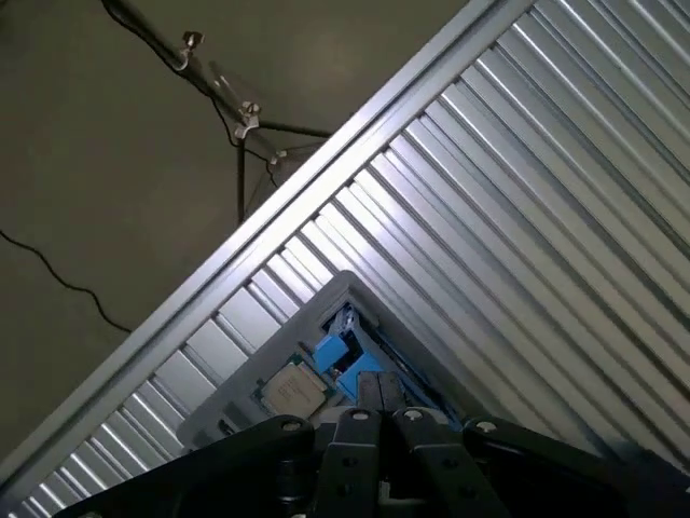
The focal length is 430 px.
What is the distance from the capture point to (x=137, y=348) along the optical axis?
363 millimetres

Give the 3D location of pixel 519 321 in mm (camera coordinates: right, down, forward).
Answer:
(145, 48, 352)

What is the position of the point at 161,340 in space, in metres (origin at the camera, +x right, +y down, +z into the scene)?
(-0.159, 0.067, 0.366)

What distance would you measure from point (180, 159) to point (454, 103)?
1.040 m

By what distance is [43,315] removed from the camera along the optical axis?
1.252m

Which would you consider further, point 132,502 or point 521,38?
point 521,38

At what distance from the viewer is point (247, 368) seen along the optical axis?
351 mm

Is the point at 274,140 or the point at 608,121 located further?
the point at 274,140

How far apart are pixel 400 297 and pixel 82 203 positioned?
3.977 feet

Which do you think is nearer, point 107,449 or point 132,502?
point 132,502

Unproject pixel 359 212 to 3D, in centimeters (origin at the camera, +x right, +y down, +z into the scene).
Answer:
(1.2, -4.3, 35.3)

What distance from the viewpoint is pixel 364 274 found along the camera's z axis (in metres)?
0.356

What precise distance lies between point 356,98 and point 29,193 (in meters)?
0.998

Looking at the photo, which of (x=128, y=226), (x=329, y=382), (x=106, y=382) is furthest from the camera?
(x=128, y=226)

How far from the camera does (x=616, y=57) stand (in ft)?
1.110

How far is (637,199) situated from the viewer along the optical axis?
0.345m

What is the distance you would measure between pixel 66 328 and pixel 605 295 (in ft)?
4.554

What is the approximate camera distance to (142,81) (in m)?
1.210

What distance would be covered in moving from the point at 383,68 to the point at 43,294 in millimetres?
1186

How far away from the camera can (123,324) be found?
4.044 ft

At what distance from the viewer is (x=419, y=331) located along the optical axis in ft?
1.169

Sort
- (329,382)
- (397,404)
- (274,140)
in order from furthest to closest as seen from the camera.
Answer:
(274,140)
(329,382)
(397,404)

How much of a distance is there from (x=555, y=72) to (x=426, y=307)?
0.716 ft
